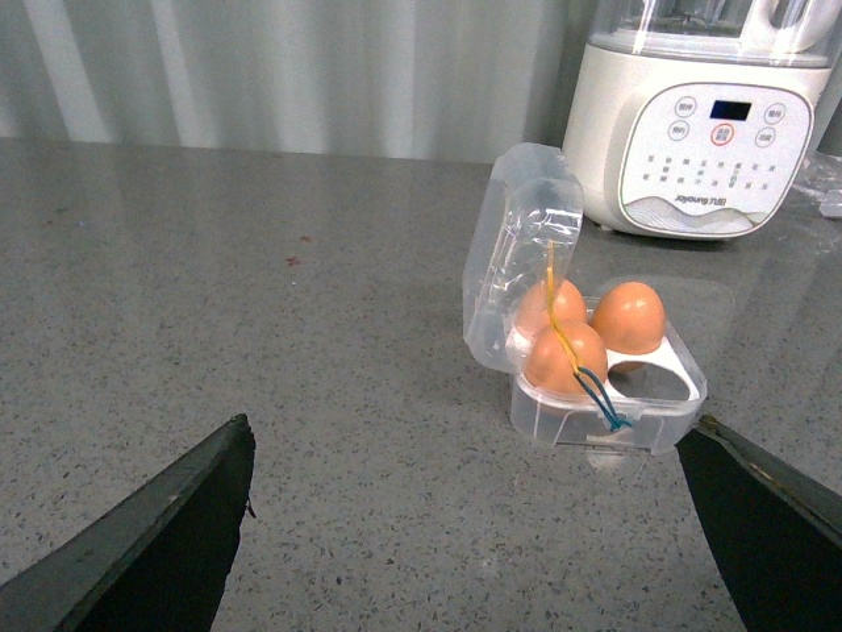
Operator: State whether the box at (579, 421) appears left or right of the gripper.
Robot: right
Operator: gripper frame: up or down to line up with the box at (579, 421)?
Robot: down
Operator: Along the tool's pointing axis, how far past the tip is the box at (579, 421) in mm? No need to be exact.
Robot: 125
